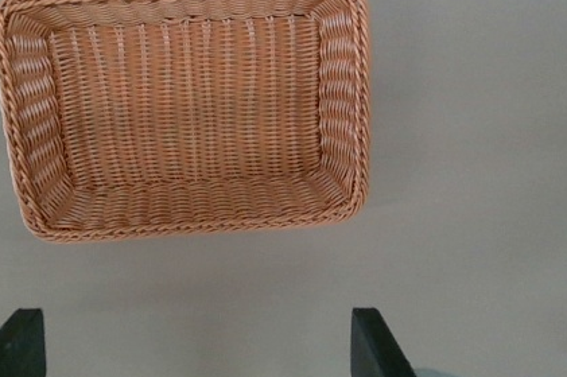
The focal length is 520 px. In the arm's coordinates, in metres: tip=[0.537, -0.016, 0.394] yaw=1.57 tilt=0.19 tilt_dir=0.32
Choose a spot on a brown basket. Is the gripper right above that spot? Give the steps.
Brown basket: at (171, 107)
Where the gripper would land: (198, 84)
Error right in the picture ≈ -0.029 m
Error up in the picture ≈ -0.022 m
Picture right, in the arm's axes = (cos(yaw), sin(yaw)) = (cos(1.57), sin(1.57)) = (0.001, 1.000)
Picture up, in the arm's axes = (-sin(yaw), cos(yaw)) = (-1.000, 0.001)
Move = error right × picture right + error up × picture up = -0.029 × (0.001, 1.000) + (-0.022) × (-1.000, 0.001) = (0.022, -0.029) m
Target = tip + move = (0.537, -0.016) + (0.022, -0.029) = (0.559, -0.045) m
Distance to move = √(0.022² + (-0.029)²) = 0.036 m
Lined up (within 0.02 m)? 0.036 ≥ 0.02, so no
